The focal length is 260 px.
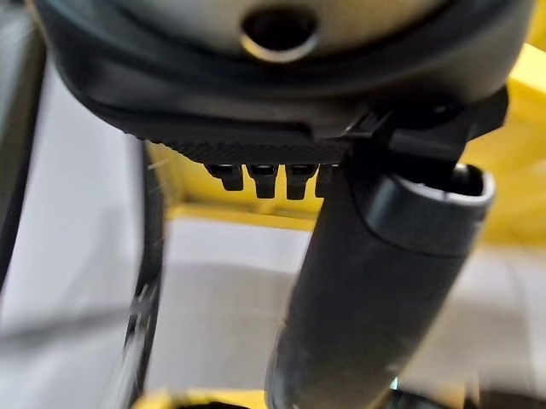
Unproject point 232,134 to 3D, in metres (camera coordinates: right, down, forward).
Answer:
(-0.012, -0.019, 0.060)

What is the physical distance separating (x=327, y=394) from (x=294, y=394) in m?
0.013

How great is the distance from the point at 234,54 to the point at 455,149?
1.84 inches

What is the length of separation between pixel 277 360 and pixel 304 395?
0.049 feet

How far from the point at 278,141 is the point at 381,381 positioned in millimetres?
76

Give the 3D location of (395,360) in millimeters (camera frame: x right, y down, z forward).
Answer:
(31, 41, 73)

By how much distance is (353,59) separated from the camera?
4.4 centimetres

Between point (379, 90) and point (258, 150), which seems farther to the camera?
point (258, 150)

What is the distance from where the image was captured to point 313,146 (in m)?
0.066

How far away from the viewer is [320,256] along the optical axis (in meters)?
0.072

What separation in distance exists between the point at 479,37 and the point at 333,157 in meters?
0.038

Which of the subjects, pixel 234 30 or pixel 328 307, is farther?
pixel 328 307

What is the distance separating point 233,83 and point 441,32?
1.37 inches

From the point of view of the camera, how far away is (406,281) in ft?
0.206

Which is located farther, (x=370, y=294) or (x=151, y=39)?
(x=370, y=294)

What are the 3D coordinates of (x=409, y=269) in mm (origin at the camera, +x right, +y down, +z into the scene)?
(29, 13, 61)

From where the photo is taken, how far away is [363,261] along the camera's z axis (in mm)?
63

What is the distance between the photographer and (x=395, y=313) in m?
0.067

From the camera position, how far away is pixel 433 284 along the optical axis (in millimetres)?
62

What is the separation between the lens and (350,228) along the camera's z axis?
0.063 m

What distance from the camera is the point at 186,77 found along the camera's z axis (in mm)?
47
